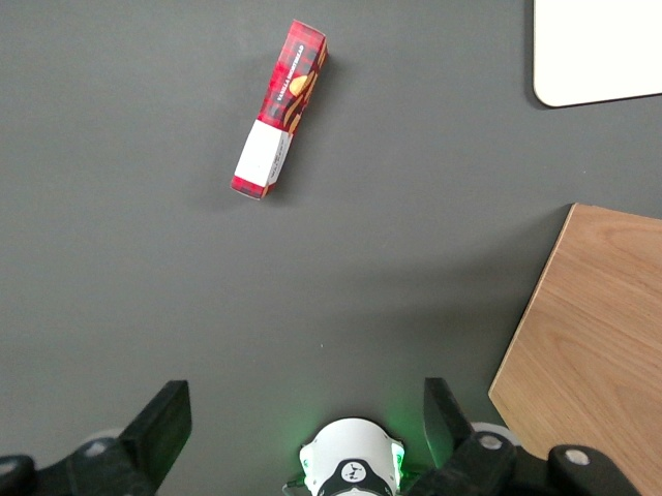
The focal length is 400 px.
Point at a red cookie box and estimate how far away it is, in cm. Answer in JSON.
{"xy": [280, 109], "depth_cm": 47.5}
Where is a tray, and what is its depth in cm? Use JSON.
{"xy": [600, 53], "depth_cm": 54.9}
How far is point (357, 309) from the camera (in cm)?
64.2
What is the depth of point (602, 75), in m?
0.555
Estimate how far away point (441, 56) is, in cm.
55.2
